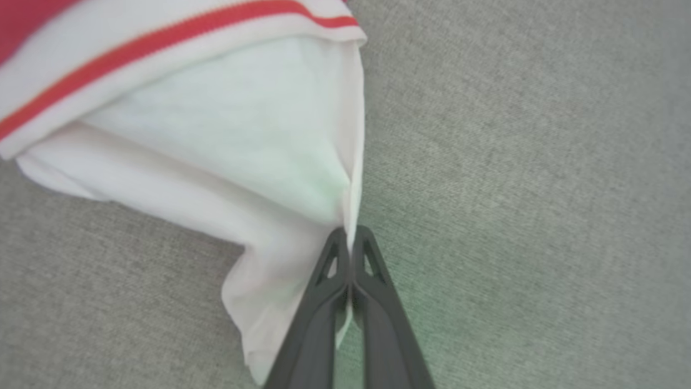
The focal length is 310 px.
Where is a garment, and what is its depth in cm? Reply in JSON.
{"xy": [97, 94], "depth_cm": 7.3}
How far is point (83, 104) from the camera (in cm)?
7.4
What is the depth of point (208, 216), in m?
0.089
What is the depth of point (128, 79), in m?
0.073
